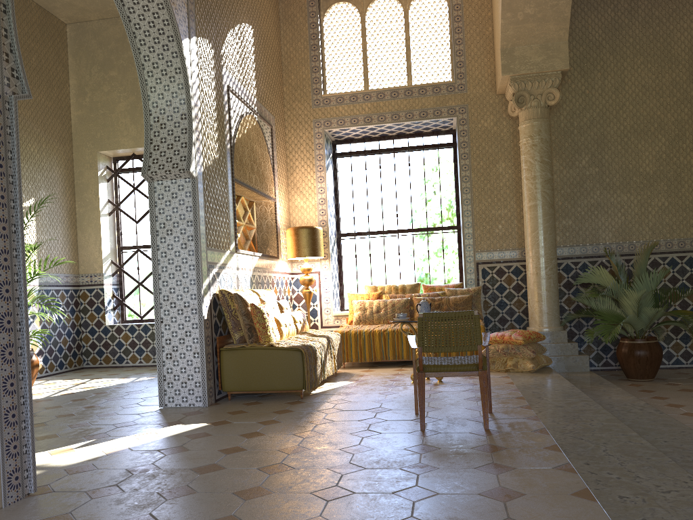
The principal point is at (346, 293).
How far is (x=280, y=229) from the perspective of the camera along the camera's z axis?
12.3m

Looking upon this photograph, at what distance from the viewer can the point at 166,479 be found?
489 cm

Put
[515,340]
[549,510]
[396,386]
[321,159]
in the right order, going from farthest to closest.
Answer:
[321,159] > [515,340] > [396,386] > [549,510]

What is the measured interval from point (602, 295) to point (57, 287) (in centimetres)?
1127

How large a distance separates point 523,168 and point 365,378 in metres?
5.10

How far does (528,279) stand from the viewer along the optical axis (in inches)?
452

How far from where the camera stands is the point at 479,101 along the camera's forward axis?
1234 centimetres

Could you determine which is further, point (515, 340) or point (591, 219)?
point (591, 219)

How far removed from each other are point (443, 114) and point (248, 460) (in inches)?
366

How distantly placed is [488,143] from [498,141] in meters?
0.21

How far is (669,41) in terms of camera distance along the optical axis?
11.7 metres

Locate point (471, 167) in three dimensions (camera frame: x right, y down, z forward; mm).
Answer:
(2580, -2601, 12383)

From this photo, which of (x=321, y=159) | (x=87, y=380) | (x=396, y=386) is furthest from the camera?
(x=321, y=159)

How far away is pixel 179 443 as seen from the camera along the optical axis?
6087mm

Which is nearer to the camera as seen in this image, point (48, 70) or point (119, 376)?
point (119, 376)

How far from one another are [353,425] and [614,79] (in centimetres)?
942

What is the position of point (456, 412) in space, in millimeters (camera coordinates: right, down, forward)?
(1278, 1377, 6966)

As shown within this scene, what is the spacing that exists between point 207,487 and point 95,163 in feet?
36.8

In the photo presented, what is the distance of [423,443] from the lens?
18.4 ft

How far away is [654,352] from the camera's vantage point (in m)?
10.3

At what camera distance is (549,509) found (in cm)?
383

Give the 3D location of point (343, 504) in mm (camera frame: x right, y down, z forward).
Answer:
(-21, 1446, 4116)

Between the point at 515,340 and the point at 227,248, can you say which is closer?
the point at 227,248
